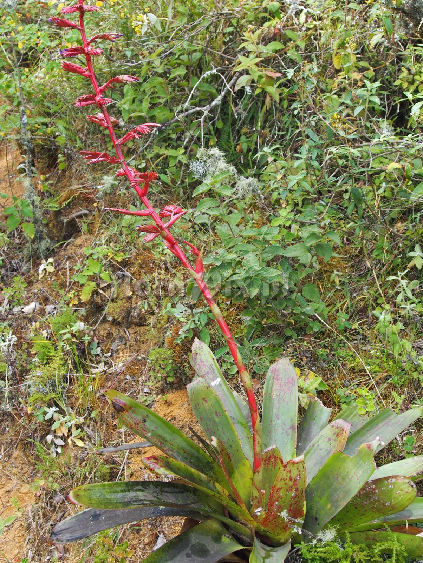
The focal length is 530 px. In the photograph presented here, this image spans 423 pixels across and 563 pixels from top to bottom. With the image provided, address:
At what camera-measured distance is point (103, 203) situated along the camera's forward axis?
3.78 metres

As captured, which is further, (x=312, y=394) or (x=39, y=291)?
(x=39, y=291)

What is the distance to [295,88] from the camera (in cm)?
312

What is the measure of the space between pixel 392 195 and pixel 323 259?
52cm

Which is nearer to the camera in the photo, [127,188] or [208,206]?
[208,206]

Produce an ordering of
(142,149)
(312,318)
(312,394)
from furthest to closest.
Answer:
(142,149)
(312,318)
(312,394)

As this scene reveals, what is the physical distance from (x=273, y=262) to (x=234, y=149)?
113 cm

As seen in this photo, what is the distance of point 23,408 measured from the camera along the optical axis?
326 centimetres

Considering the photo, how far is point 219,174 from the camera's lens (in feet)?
8.46

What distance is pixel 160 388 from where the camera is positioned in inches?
120

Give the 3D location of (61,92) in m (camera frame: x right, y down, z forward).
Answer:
(-1.16, -1.46, 4.08)

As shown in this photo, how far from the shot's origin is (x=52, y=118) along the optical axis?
4.11 m

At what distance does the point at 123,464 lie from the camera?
2797mm

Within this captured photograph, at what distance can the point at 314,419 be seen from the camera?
7.20 feet

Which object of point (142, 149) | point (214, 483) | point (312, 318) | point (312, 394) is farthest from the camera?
point (142, 149)

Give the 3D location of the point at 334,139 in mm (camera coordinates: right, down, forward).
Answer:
(696, -800, 3020)

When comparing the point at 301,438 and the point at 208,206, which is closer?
the point at 301,438

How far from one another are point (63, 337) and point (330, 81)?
2.27 meters

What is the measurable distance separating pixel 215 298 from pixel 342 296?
0.70 metres

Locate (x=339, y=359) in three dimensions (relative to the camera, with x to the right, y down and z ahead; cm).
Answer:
(66, 40, 274)

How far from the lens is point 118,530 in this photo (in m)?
2.58

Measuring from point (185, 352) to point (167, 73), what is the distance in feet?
6.79

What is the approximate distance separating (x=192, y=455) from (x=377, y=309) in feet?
4.29
